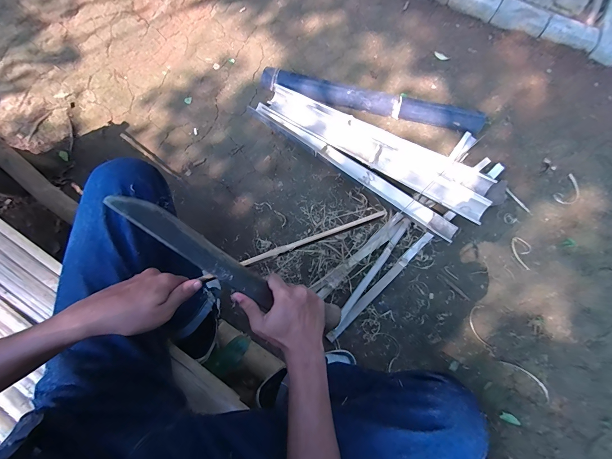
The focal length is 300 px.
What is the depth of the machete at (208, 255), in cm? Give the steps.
Edges: (105, 198), (333, 328)
Real size ≈ 34.7 cm
Size in pixels = √((333 − 105)² + (328 − 198)²) = 262 px
Depth = focal length × real size ÷ size in pixels = 300 × 34.7 ÷ 262 = 39.7 cm
